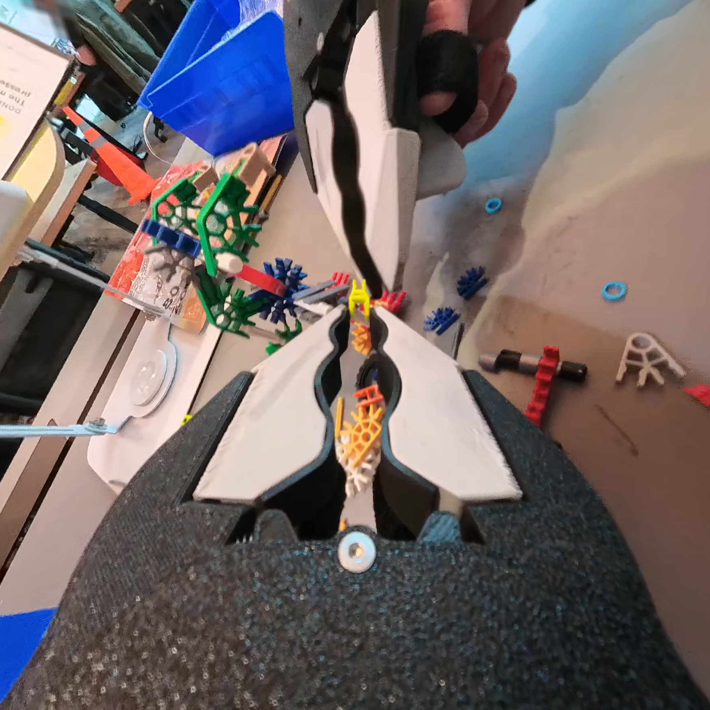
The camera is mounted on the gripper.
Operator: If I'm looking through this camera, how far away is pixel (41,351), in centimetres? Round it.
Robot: Estimated at 116 centimetres.
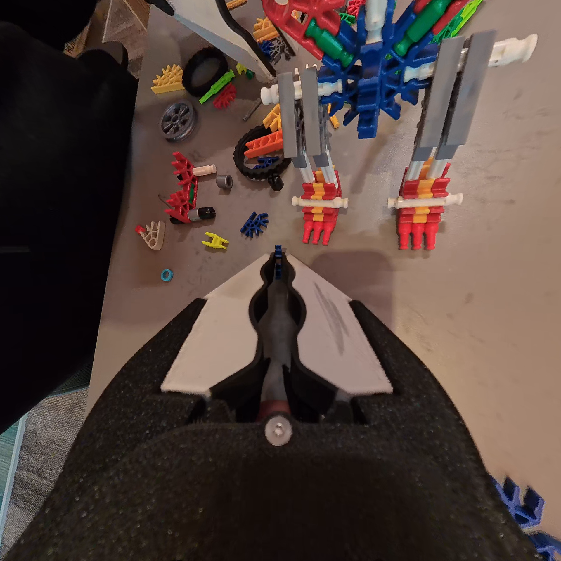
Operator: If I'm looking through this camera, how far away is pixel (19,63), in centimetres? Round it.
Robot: Estimated at 17 centimetres.
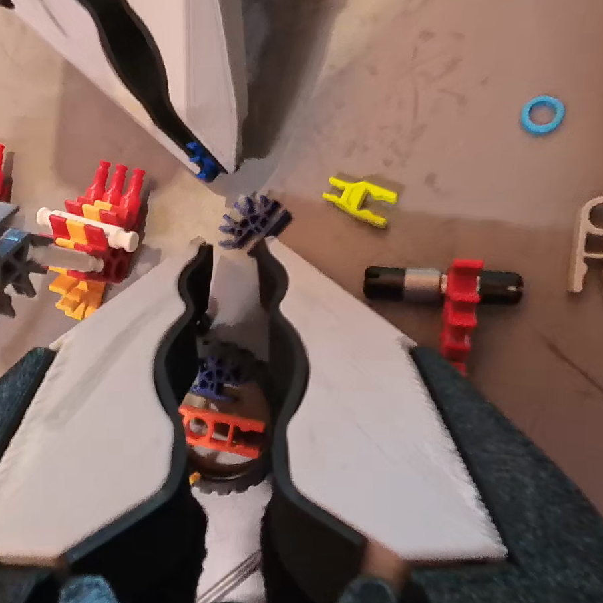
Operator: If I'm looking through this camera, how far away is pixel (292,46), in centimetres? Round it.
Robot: Estimated at 16 centimetres.
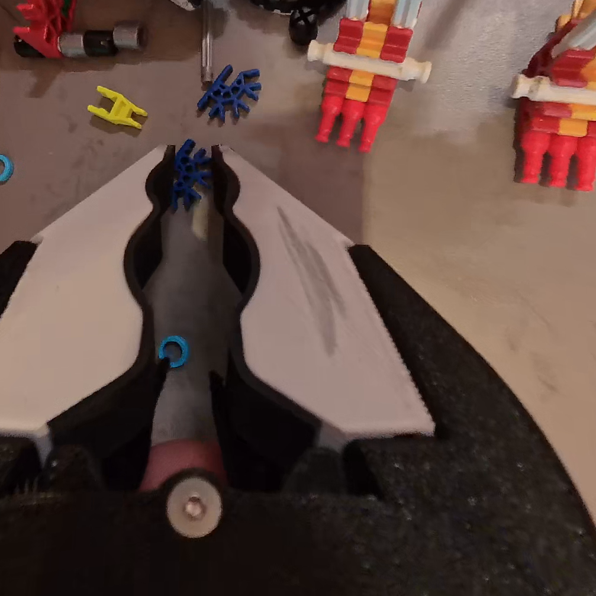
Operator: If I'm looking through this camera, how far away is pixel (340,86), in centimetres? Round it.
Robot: Estimated at 14 centimetres.
